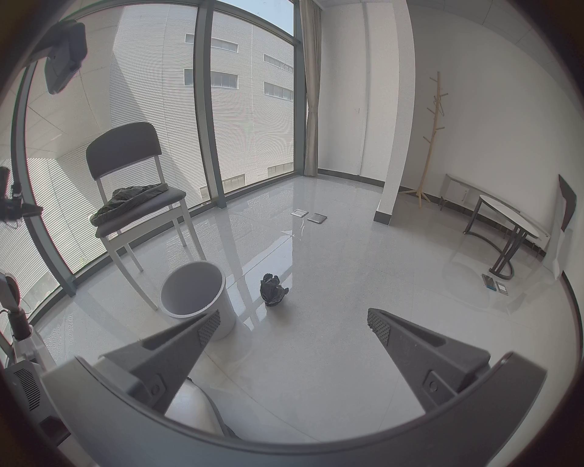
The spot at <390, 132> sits one hundred sixty-four centimetres from the camera.
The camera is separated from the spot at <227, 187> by one hundred fifty-eight centimetres.
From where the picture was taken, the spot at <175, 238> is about one hundred three centimetres away.
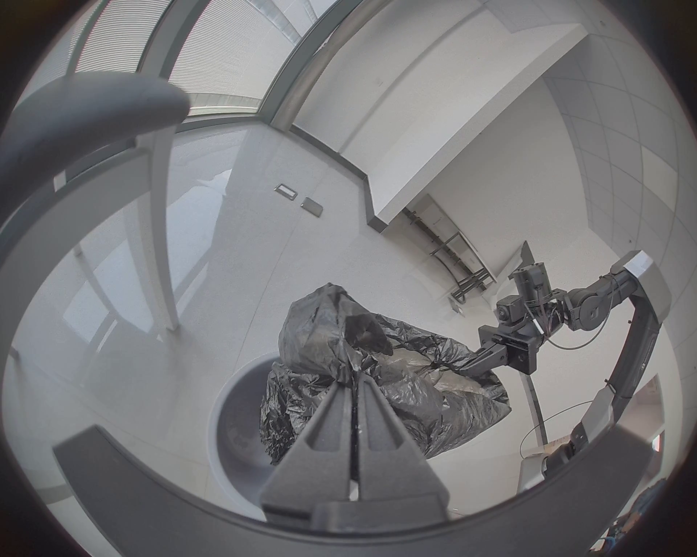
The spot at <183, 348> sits thirty-seven centimetres from the camera.
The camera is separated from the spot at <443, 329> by one hundred thirty-two centimetres.
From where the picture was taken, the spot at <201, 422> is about thirty centimetres away.
